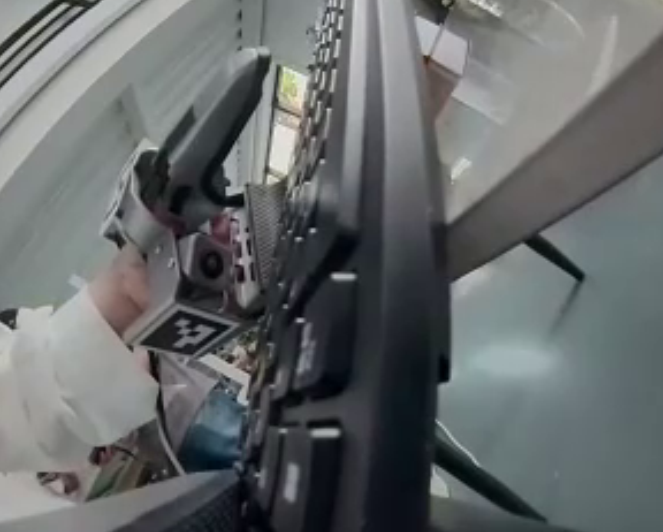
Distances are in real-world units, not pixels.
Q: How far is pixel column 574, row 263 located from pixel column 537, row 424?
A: 0.50 m.
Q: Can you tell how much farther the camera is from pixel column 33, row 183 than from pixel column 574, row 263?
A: 0.63 m.
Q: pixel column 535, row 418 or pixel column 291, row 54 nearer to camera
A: Pixel column 535, row 418.
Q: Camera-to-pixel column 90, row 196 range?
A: 2.62 m.
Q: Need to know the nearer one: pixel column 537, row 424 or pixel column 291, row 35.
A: Pixel column 537, row 424.
